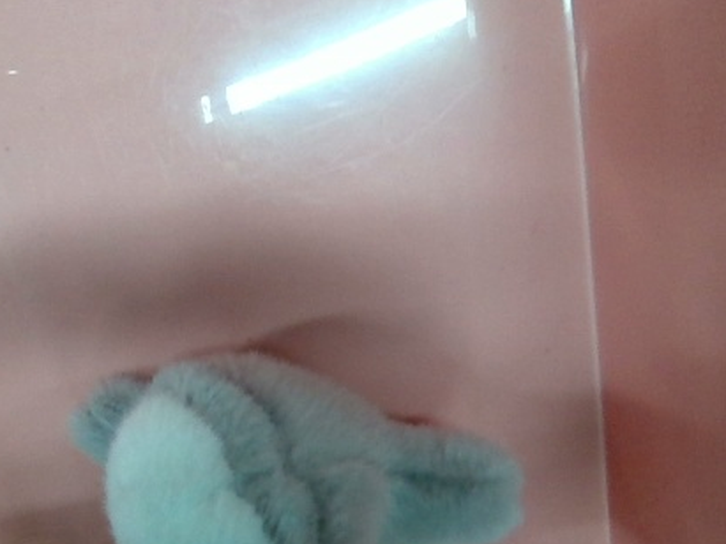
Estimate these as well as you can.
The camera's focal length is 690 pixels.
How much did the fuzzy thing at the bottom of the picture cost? The photo can't tell me what it cost.
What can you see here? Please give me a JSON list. ["fuzzy blue-green plush", "clear shiny sheet", "pinkish surface"]
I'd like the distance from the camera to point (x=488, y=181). Around 6.8 inches.
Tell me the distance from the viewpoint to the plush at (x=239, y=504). Depth: 4.8 inches.
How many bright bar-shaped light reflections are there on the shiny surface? There is one bright bar-shaped reflection.
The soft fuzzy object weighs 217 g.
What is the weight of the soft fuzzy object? It weighs 217 g.
